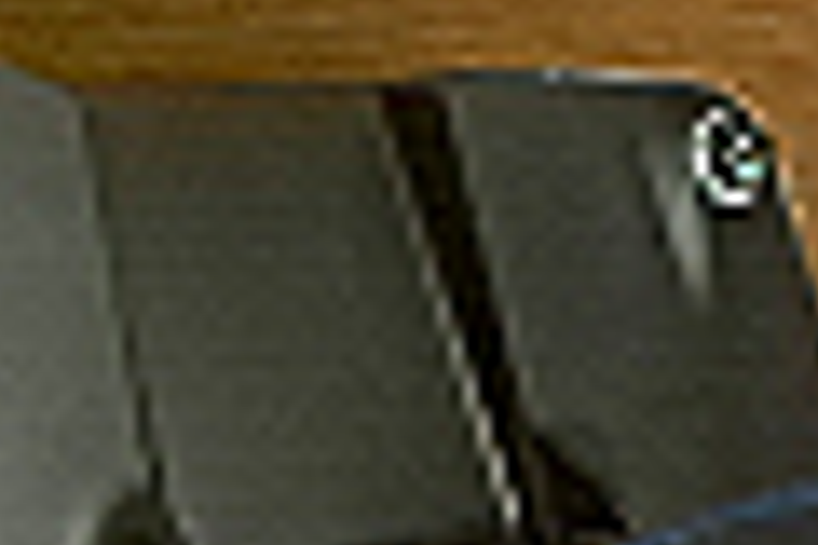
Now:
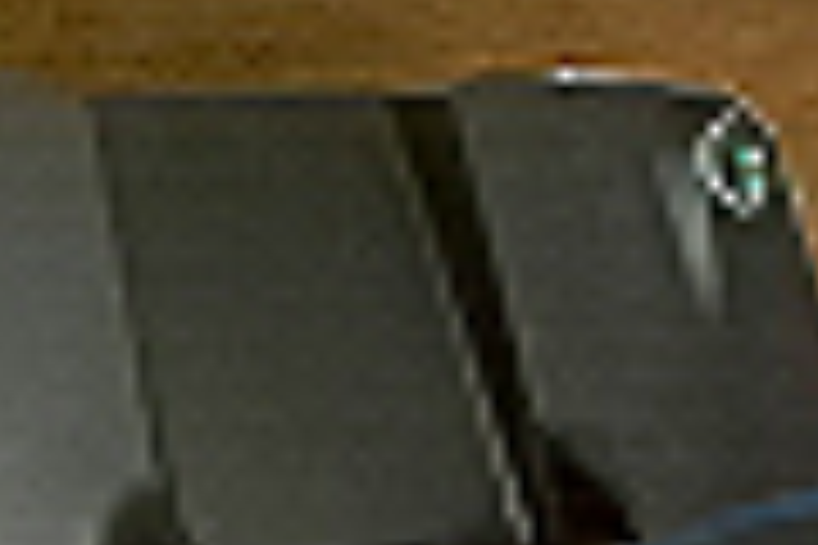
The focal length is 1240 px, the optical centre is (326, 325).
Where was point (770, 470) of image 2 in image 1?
[759, 462]
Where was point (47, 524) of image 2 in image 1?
[35, 522]
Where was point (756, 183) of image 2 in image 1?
[746, 178]
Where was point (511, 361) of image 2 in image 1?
[498, 348]
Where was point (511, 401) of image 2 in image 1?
[497, 385]
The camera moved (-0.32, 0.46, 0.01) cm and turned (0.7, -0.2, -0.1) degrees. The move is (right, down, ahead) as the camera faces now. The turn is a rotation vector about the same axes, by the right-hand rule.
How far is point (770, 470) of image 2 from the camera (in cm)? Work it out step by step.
Same point in image 1: (759, 462)
Lens distortion: small
With the camera's turn undone = (759, 462) rotated by (-0.7, 0.2, 0.1) degrees = (764, 478)
Shift in y = 478 − 470 = 8 px, too small to triangulate
Depth by eye ≈ 65.1 cm
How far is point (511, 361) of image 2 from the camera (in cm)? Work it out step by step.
Same point in image 1: (498, 348)
Lens distortion: small
With the camera's turn undone = (498, 348) rotated by (-0.7, 0.2, 0.1) degrees = (502, 363)
Shift in x = 502 − 511 = -9 px, too small to triangulate
Depth by eye ≈ 60.0 cm
